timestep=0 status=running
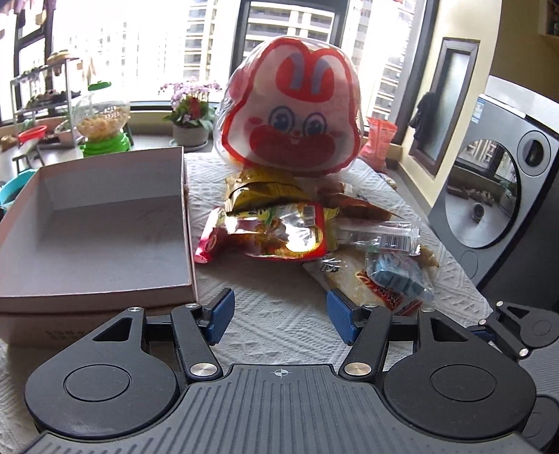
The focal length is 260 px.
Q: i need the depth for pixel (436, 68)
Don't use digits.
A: one hundred twenty-eight centimetres
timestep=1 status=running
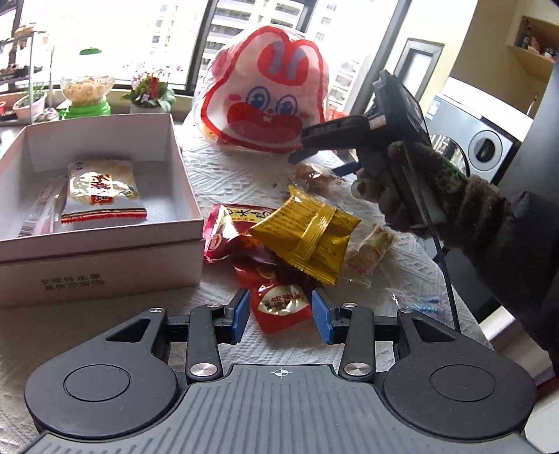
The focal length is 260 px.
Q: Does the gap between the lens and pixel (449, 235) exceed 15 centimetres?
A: yep
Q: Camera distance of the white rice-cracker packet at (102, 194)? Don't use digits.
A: twenty centimetres
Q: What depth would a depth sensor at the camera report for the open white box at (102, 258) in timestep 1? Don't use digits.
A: thirteen centimetres
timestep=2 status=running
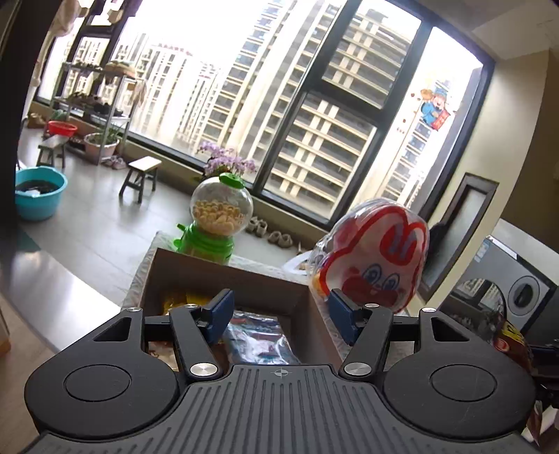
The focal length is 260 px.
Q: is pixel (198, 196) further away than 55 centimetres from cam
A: nope
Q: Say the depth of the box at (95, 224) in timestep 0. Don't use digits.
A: twenty-four centimetres
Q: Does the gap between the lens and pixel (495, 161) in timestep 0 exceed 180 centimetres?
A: nope
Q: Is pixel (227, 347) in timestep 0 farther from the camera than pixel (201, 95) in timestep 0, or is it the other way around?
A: pixel (201, 95) in timestep 0
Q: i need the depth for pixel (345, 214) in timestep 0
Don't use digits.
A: twenty-seven centimetres
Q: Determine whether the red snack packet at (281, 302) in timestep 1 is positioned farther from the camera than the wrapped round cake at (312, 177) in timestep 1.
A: nope
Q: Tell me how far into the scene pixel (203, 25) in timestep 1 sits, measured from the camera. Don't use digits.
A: one hundred thirty-three centimetres
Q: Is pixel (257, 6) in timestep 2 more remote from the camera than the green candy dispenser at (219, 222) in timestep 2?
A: yep
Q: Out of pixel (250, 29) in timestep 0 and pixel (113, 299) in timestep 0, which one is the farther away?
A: pixel (250, 29) in timestep 0
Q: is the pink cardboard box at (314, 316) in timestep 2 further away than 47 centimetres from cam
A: nope
